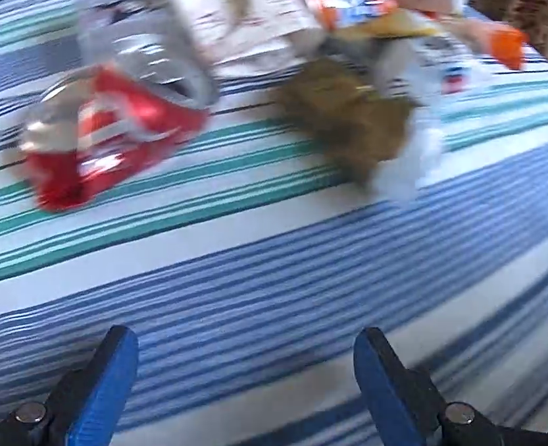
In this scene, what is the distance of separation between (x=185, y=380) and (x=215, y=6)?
17.7 cm

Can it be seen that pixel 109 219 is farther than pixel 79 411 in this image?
Yes

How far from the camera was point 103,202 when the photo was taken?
15.2 cm

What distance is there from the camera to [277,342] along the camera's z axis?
128mm

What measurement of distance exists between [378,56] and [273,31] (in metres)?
0.06

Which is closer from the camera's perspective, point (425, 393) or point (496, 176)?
point (425, 393)

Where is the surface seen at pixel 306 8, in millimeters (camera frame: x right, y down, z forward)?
(19, -113, 192)

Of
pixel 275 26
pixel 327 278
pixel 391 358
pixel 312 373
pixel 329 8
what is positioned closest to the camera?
pixel 391 358

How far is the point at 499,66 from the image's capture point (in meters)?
0.28

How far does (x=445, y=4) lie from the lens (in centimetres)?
24.4

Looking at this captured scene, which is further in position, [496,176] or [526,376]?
[496,176]

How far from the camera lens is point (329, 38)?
209 millimetres

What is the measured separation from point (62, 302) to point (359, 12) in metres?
0.23

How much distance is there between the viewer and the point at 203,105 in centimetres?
15.1

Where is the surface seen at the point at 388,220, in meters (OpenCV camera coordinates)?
(0.048, -0.001, 0.166)

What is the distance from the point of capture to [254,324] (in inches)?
5.16

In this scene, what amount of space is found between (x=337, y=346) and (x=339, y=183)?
0.241 ft

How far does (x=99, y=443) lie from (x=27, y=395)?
0.156 feet

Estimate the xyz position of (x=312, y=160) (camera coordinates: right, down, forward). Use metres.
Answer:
(0.018, -0.028, 0.181)

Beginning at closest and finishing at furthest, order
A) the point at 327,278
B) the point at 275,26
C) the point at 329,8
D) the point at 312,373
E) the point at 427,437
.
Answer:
the point at 427,437 → the point at 312,373 → the point at 327,278 → the point at 275,26 → the point at 329,8

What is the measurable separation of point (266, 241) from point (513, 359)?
11.1 centimetres

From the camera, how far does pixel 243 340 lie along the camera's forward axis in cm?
12.7

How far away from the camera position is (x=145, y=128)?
135 millimetres
